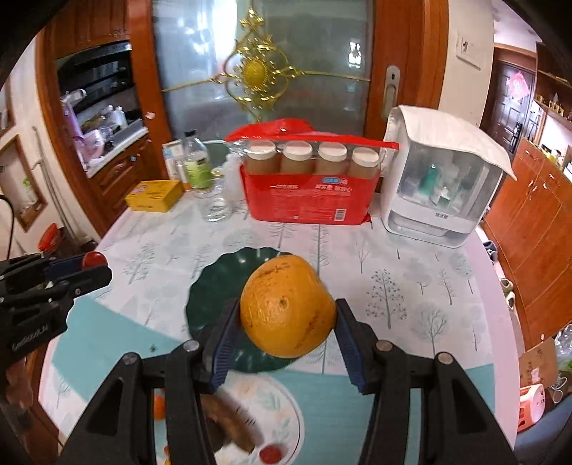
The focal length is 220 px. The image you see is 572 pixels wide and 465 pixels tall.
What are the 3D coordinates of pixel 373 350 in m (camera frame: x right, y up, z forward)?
(0.034, -0.041, 0.075)

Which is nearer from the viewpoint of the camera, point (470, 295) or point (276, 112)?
point (470, 295)

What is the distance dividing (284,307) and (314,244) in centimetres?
38.0

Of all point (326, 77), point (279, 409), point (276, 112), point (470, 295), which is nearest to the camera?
point (279, 409)

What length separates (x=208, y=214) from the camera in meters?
0.52

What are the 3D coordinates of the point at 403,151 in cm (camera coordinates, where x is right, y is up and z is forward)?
(22.5, 18.3, 35.1)

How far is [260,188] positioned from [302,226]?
0.462 ft

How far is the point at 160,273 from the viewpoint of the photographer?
42.3 centimetres

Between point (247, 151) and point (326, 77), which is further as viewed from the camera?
point (326, 77)

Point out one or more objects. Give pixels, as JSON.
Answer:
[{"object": "tomato", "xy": [92, 259]}, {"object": "red fruit", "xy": [270, 452]}]

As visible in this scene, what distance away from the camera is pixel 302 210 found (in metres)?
0.48

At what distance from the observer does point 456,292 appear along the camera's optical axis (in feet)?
1.22

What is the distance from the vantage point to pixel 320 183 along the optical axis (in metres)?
0.42

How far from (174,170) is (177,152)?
61 millimetres

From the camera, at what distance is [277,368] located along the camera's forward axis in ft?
0.93

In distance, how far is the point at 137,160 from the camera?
1.29m

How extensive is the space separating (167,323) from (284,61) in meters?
0.65

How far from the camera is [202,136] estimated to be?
59.1 centimetres
